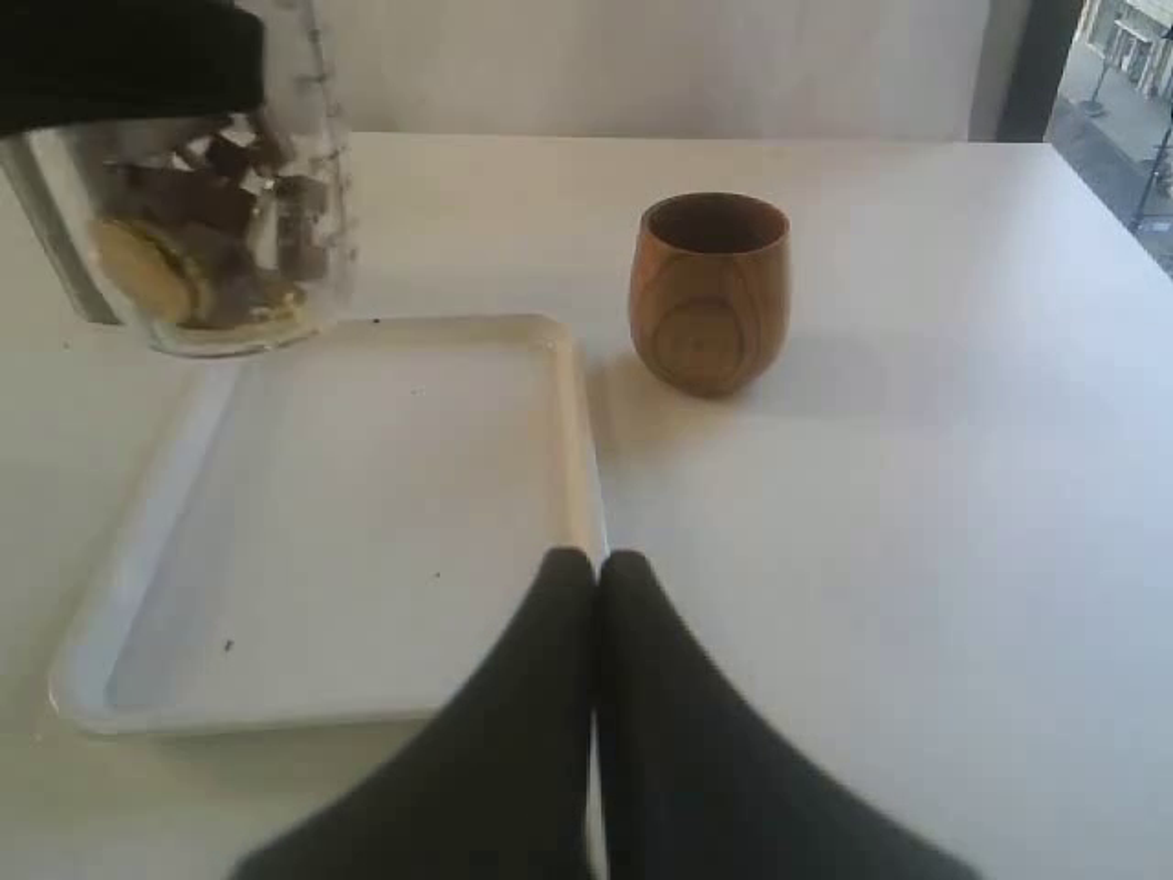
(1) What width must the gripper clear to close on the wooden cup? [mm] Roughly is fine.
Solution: 77
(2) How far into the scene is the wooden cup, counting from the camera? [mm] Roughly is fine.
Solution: 413
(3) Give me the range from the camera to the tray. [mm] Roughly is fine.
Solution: 381
